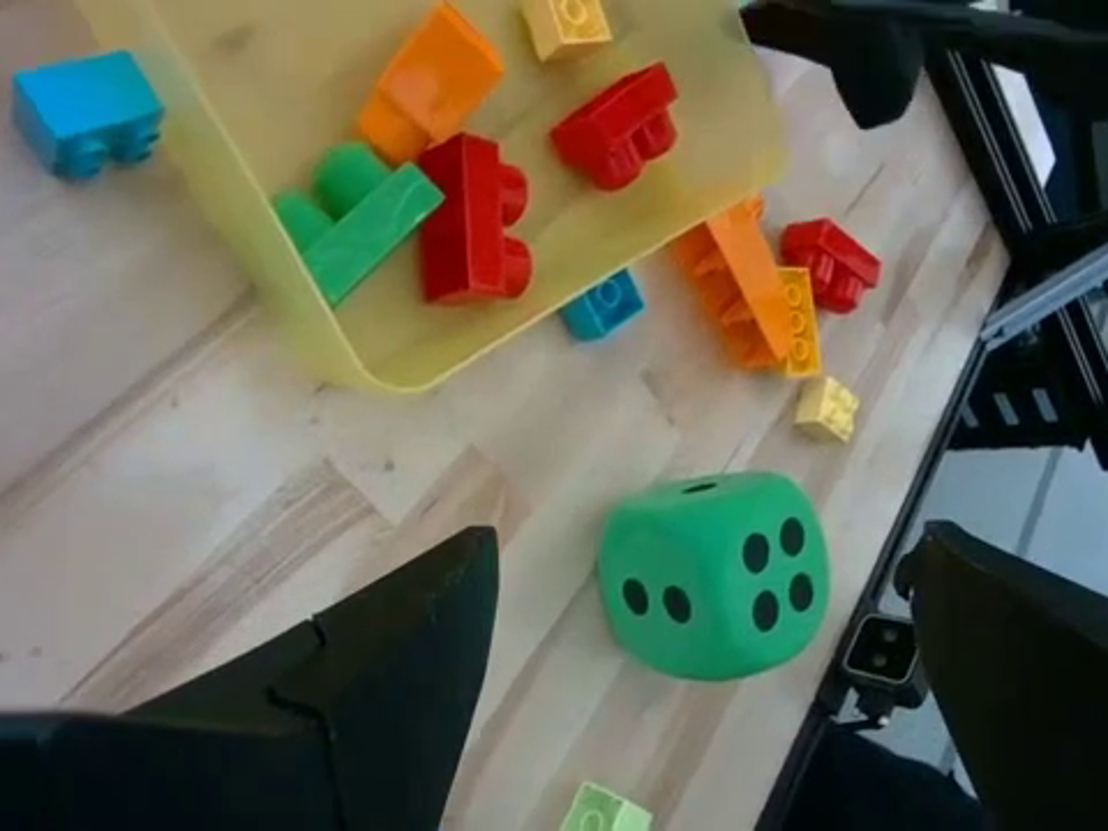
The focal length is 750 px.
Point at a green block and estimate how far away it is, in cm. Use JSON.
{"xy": [712, 557], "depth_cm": 30.6}
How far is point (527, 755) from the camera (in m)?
0.329
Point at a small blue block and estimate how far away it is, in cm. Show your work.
Position in the image: (610, 303)
Edges: (571, 330), (635, 287)
Size in pixels = √((635 − 571)² + (330 − 287)²) = 77 px
True size ≈ 3.8 cm
Depth = focal length × true size ÷ size in pixels = 750 × 3.8 ÷ 77 = 37.0 cm
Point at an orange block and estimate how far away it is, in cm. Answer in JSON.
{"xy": [446, 70], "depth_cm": 27.1}
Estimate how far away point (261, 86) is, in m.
0.277
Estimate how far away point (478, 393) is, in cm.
32.7
